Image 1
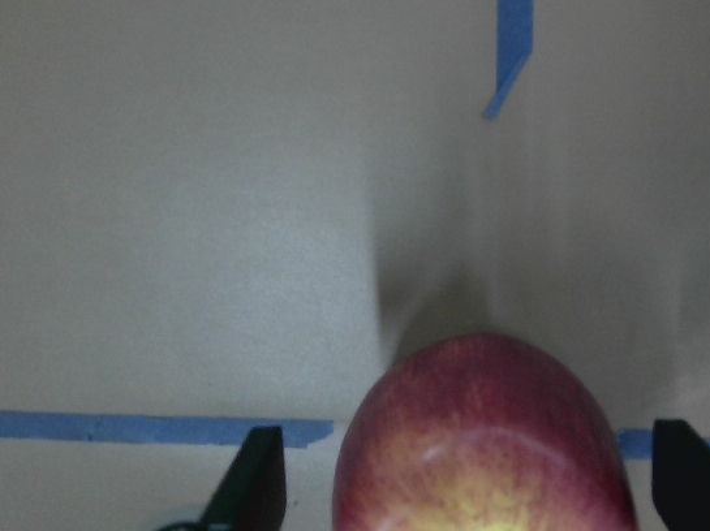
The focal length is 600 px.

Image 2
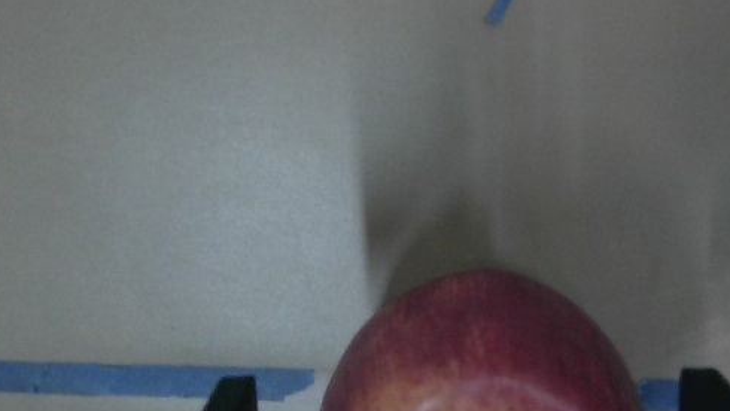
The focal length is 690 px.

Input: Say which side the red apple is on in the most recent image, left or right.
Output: right
